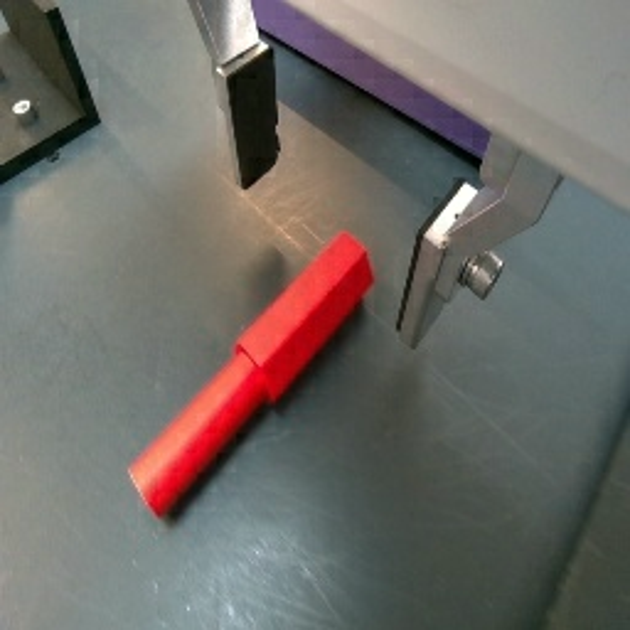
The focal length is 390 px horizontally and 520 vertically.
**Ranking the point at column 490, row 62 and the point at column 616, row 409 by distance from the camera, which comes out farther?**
The point at column 616, row 409.

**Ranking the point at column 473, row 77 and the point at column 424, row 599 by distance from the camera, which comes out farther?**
The point at column 424, row 599.

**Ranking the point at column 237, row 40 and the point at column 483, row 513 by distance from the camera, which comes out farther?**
The point at column 237, row 40.

